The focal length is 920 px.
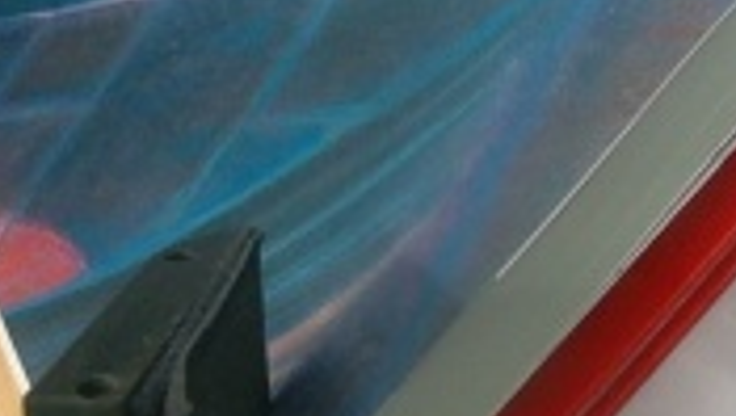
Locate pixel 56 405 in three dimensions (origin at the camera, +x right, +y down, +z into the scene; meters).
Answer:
(-0.021, 0.014, 0.066)

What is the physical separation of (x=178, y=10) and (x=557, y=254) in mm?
91

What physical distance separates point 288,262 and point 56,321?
0.141ft

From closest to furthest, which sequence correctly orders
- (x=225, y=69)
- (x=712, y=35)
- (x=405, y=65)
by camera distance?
(x=712, y=35) < (x=405, y=65) < (x=225, y=69)

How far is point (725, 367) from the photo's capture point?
12.3cm

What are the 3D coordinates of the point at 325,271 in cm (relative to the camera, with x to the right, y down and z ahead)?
(-0.4, 0.6, 9.3)

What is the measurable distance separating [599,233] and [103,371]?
44mm

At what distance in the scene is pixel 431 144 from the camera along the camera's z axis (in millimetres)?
91

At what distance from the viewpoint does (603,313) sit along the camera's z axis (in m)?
0.128

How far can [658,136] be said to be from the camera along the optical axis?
8.0 centimetres

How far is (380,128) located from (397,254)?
1.5 cm

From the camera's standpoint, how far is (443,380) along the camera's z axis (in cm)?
8.4

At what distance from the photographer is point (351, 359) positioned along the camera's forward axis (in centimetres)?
8.7

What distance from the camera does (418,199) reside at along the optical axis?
0.090 metres

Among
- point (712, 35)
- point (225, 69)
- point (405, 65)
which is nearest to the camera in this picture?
point (712, 35)

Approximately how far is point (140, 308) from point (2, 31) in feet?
0.430

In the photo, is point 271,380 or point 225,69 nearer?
point 271,380

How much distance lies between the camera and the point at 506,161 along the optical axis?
0.085 metres

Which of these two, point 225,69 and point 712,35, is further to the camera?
point 225,69

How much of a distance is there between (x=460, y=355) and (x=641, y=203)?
0.022m

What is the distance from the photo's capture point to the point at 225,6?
139 millimetres

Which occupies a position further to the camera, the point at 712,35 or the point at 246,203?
the point at 246,203

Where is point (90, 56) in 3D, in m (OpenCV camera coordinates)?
(-0.048, -0.027, 0.167)
